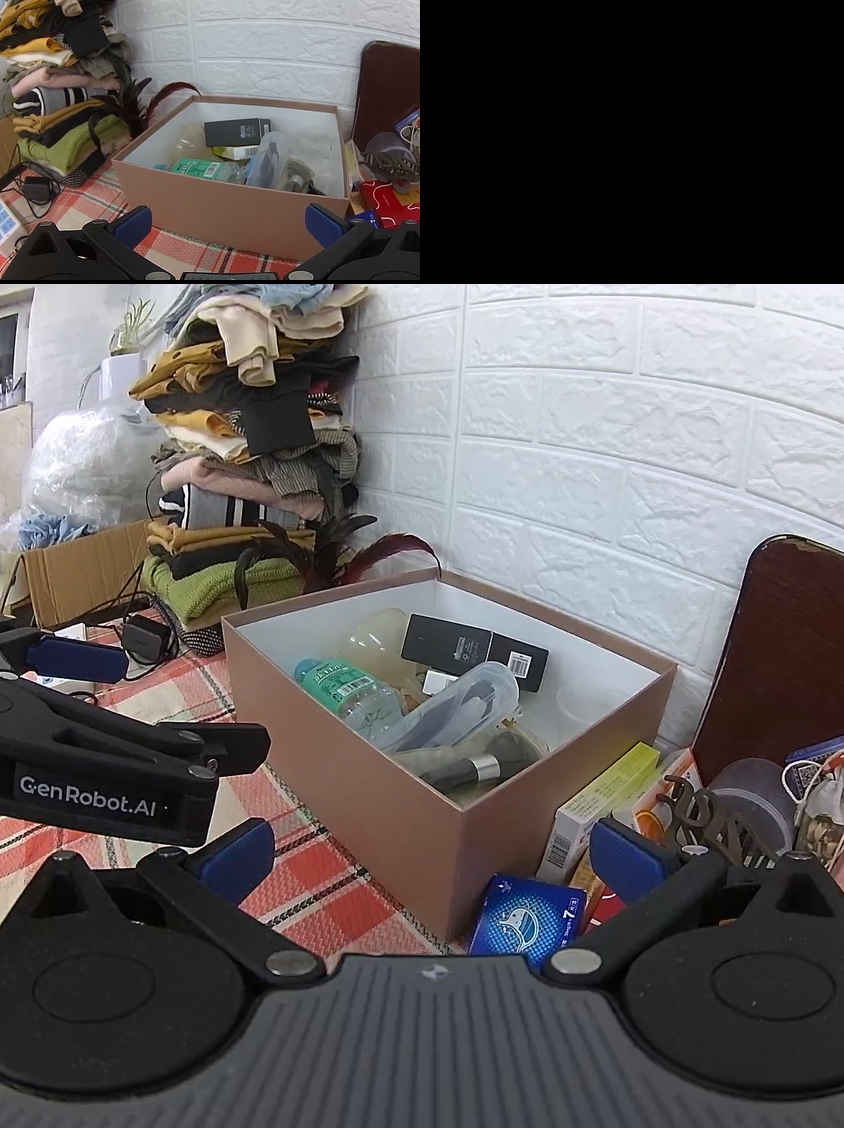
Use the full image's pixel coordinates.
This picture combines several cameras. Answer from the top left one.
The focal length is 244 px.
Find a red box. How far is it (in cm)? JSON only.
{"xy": [405, 204], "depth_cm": 27.1}
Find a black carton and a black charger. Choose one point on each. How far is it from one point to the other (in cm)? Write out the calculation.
Black carton: pixel (236, 131), depth ≈ 40.9 cm
Black charger: pixel (35, 188), depth ≈ 41.0 cm
Gap in the image plane ≈ 45.7 cm
Depth gap = 41.0 − 40.9 = 0.1 cm
Straight-line distance = √(gap in the image plane² + depth gap²) = √(45.7² + 0.1²) = 45.7 cm
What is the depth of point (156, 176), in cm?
28.7
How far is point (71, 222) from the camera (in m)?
0.36
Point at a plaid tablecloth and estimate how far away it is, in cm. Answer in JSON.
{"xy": [89, 211], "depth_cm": 38.4}
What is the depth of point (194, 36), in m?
0.45
